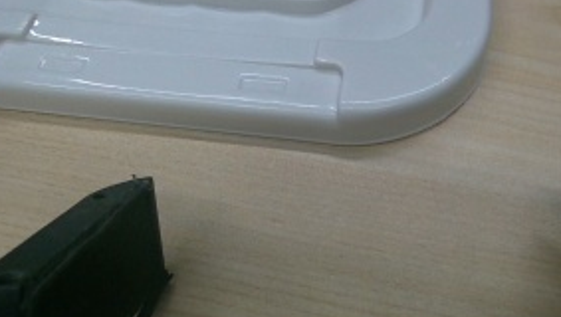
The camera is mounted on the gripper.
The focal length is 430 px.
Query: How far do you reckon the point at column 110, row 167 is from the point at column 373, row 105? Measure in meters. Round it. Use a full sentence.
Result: Between the point at column 110, row 167 and the point at column 373, row 105, the distance is 0.07 m.
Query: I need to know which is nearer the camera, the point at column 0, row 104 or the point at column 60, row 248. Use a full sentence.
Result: In the depth comparison of the point at column 0, row 104 and the point at column 60, row 248, the closer one is the point at column 60, row 248.
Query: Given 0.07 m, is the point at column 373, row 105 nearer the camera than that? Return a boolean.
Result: False
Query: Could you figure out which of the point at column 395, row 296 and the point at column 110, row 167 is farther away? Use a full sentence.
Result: Ranking the point at column 395, row 296 and the point at column 110, row 167 by depth, the farther comes out as the point at column 110, row 167.
